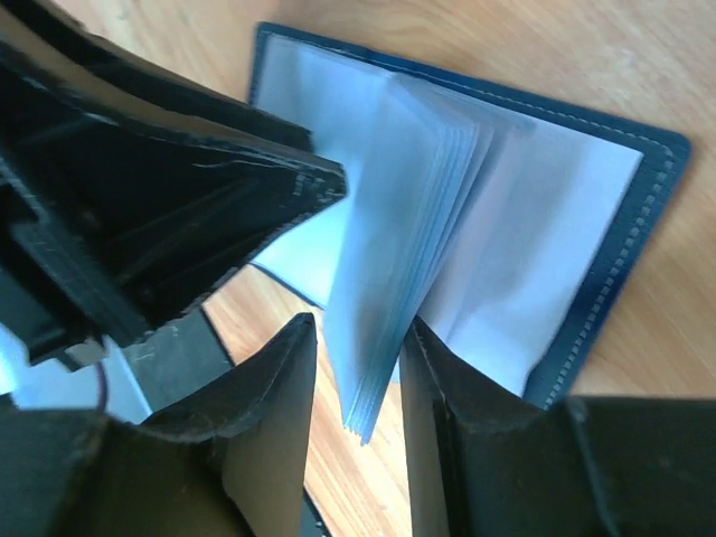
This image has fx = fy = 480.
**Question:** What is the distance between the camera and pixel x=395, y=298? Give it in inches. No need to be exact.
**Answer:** 5 in

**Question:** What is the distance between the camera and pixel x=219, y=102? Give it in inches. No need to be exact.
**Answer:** 6 in

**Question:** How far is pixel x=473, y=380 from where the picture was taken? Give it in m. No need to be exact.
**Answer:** 0.09 m

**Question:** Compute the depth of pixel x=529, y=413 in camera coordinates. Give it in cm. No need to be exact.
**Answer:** 7 cm

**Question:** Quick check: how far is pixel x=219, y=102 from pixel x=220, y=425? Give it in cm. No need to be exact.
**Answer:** 12 cm

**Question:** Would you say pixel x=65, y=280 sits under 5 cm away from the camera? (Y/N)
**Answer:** N

